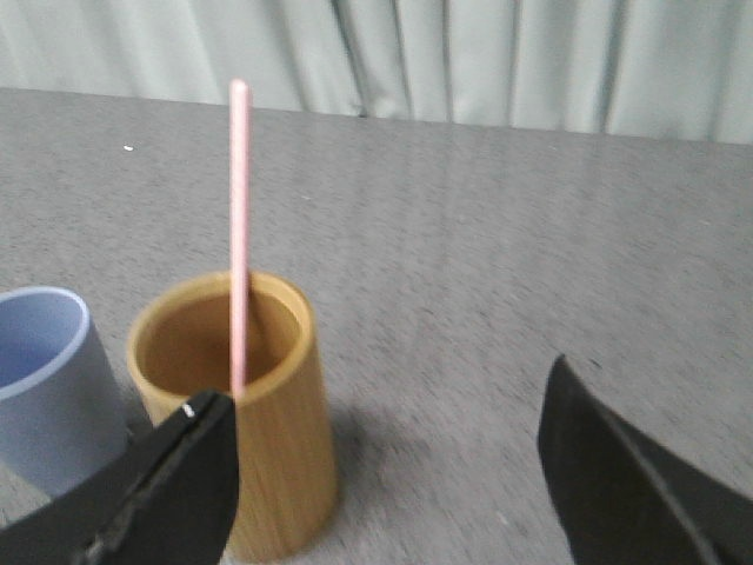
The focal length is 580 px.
Input: For someone being photographed and looking back at this camera, is the blue cup on their right or left?
Output: right
Input: Is it false that the blue cup sits right of the photo's centre?
Output: yes
